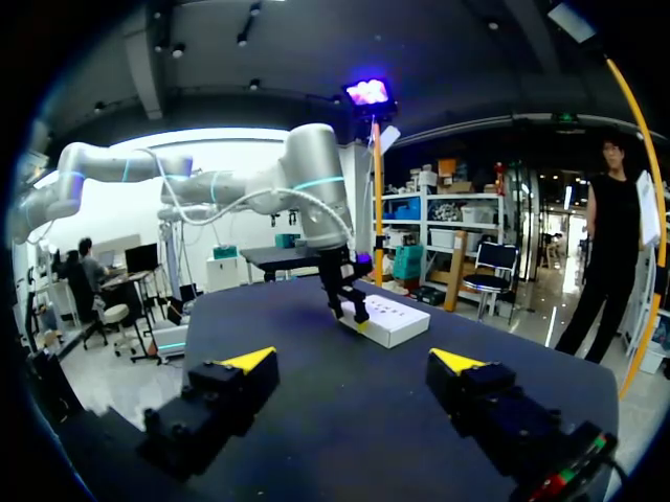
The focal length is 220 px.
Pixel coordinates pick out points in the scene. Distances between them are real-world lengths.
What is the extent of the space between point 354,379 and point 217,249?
9.584ft

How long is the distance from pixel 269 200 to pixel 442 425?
46.4 centimetres

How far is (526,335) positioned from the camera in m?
1.612

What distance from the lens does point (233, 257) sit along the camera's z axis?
8.835 feet

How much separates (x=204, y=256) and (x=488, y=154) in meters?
4.385

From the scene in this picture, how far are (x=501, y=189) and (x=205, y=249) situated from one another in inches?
154.05

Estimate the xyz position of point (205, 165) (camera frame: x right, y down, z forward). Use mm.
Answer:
(-2161, -1534, 2491)

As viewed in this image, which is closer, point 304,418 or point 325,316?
point 304,418

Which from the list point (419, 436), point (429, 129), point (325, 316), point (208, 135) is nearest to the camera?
point (419, 436)

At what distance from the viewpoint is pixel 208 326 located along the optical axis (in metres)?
0.500

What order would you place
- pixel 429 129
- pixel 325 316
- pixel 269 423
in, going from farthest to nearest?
1. pixel 429 129
2. pixel 325 316
3. pixel 269 423

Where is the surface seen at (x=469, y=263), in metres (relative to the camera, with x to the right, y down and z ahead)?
(1.464, -0.064, 2.415)

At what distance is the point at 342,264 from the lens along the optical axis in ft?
1.385

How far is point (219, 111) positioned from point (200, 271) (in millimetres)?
2492

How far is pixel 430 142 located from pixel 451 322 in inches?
139.28

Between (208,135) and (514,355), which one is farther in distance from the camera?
(208,135)

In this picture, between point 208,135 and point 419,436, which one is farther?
point 208,135

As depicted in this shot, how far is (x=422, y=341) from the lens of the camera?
0.464 metres

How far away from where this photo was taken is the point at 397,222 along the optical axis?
128.35 inches

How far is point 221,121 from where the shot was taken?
2.319 m

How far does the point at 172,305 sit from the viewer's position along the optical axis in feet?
4.578

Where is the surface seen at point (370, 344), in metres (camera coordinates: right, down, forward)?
(0.044, 0.168, 0.462)

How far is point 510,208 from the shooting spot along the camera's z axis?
2084mm
